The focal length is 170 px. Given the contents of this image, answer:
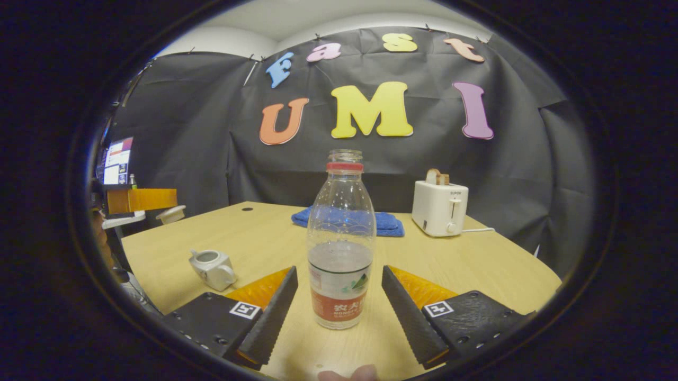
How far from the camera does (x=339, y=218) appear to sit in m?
0.134

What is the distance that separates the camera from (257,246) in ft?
1.223

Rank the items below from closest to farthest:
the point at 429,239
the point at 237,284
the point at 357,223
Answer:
1. the point at 357,223
2. the point at 237,284
3. the point at 429,239

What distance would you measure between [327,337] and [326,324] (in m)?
0.021

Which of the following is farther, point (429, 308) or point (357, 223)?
point (357, 223)

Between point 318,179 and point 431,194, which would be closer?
point 431,194

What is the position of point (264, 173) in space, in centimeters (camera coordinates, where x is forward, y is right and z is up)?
(86.1, -38.4, 20.5)

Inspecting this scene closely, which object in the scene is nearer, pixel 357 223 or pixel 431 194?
pixel 357 223

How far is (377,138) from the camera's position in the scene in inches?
26.36

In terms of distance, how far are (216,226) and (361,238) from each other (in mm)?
565

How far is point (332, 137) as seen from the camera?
73.9cm

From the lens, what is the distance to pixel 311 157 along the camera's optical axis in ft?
2.568

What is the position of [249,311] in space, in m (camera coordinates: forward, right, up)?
(0.067, -0.047, -0.063)

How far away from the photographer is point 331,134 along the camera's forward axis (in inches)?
29.07

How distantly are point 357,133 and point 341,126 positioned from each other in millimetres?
83

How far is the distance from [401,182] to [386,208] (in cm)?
14.1

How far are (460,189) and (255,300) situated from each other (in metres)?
0.499

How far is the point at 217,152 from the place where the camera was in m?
0.802

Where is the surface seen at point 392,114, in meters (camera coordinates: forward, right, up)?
(0.615, 0.237, 0.443)

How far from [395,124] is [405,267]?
0.626 m

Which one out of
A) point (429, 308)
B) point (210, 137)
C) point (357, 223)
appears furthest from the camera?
point (210, 137)

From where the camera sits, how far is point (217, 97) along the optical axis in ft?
2.234

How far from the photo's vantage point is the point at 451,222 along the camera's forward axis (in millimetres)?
401
